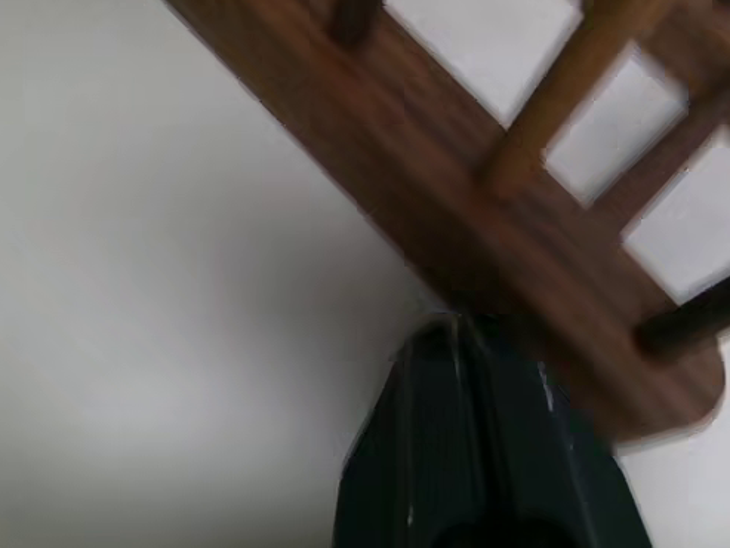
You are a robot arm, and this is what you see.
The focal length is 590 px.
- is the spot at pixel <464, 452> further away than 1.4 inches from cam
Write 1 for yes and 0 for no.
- 1
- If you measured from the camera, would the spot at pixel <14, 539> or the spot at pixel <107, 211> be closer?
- the spot at pixel <14, 539>
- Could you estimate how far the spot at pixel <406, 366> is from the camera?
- 3.0 inches
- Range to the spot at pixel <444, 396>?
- 2.7 inches
